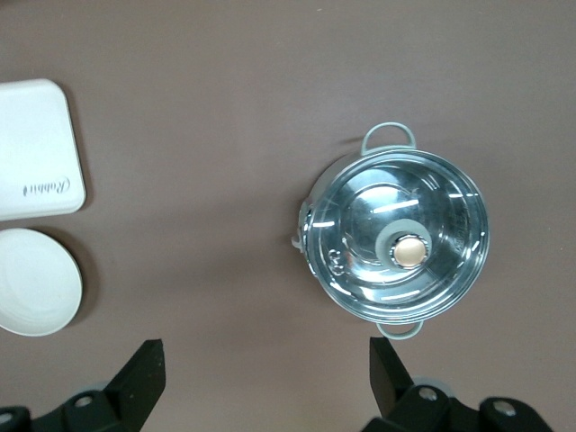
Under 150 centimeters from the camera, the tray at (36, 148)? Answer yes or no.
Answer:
yes
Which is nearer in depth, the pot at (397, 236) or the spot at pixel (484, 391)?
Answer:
the pot at (397, 236)
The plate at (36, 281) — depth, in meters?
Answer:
~0.633 meters
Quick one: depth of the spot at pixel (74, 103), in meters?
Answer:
~0.576 meters
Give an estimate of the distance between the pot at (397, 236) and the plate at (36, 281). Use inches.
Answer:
~25.1 inches
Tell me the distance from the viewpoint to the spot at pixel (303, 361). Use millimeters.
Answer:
~643 millimeters
